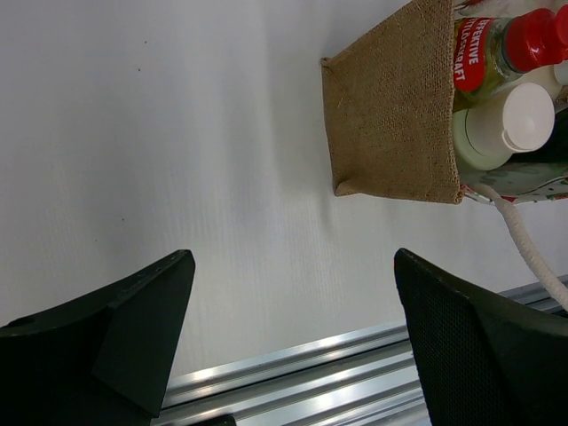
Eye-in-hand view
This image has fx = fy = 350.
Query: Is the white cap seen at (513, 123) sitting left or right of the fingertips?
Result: Right
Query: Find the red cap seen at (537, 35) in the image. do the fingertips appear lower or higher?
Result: Lower
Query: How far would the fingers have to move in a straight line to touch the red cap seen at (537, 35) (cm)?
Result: Approx. 17.2 cm
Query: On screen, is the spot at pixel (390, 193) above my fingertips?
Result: Yes
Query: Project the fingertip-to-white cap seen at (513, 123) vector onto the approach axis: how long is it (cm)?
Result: Approx. 11.7 cm
